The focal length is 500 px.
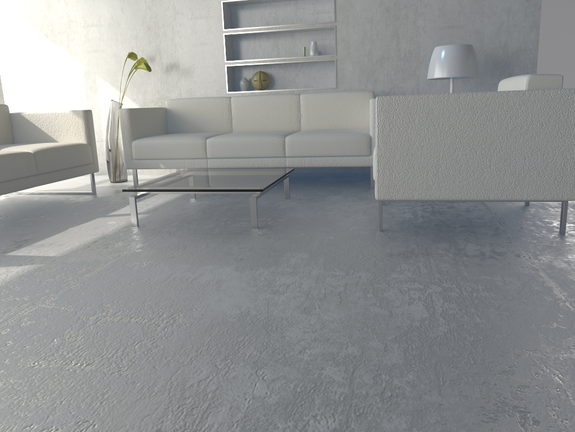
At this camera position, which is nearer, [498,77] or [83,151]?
[83,151]

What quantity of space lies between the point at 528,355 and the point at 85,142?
3.17 metres

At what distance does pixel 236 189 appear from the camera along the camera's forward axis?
2.38 m

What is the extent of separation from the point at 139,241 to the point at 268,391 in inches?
54.6

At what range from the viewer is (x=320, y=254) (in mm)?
1941

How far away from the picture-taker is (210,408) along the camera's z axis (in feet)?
3.20

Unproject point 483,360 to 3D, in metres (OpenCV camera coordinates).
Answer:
(0.44, 0.32, 1.11)

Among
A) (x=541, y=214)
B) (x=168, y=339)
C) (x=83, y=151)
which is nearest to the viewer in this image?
(x=168, y=339)

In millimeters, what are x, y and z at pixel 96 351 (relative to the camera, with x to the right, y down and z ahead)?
(-469, 332, 1226)

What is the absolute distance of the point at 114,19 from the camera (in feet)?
14.1

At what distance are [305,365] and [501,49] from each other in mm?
3425

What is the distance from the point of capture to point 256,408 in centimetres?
97

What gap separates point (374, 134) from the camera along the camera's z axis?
10.7 feet

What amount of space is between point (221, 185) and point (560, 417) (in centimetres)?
188

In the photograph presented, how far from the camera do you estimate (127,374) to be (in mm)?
1112

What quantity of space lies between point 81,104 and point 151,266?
324 cm

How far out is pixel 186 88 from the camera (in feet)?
14.1

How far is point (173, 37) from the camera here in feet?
13.9

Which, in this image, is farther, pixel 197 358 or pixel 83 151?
pixel 83 151

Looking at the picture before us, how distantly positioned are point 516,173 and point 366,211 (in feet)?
2.78

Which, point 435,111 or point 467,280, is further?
point 435,111

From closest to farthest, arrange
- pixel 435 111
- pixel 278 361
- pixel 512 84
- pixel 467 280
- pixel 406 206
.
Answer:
pixel 278 361
pixel 467 280
pixel 435 111
pixel 512 84
pixel 406 206

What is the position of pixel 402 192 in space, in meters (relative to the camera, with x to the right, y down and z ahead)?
(0.49, -0.10, 2.12)
